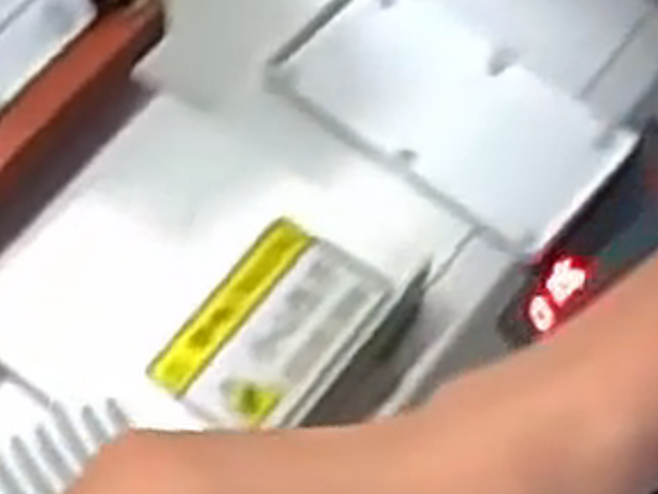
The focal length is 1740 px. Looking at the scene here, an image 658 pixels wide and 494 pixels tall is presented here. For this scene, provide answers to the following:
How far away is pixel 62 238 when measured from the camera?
2.053ft

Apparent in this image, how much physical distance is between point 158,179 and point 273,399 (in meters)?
0.100

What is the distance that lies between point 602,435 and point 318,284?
27.0 centimetres

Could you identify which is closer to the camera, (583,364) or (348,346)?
(583,364)

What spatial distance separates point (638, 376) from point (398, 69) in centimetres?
34.3

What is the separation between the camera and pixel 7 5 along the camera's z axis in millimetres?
626

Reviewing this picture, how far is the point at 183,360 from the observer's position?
600 millimetres

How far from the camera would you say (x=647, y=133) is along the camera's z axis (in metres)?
0.698

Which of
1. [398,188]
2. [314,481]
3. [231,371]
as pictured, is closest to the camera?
[314,481]

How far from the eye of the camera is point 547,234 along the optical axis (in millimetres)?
650

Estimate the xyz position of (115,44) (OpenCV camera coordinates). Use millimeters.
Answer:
(-77, -73, 622)

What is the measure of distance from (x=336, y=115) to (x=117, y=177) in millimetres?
92

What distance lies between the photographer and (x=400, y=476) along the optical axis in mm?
329

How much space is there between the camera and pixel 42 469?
403 millimetres

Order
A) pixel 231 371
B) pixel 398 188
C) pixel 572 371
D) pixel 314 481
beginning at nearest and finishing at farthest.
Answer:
pixel 314 481 < pixel 572 371 < pixel 231 371 < pixel 398 188

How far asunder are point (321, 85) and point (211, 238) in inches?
3.30

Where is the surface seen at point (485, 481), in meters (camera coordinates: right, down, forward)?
(0.029, 0.044, 0.331)

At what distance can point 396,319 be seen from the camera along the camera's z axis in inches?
24.95

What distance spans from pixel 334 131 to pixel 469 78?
6.1cm

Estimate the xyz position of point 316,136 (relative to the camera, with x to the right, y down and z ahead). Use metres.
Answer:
(-0.005, -0.042, 0.663)

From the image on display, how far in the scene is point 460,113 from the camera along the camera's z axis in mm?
679

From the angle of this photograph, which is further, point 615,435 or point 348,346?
point 348,346

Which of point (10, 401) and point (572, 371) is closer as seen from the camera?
point (572, 371)
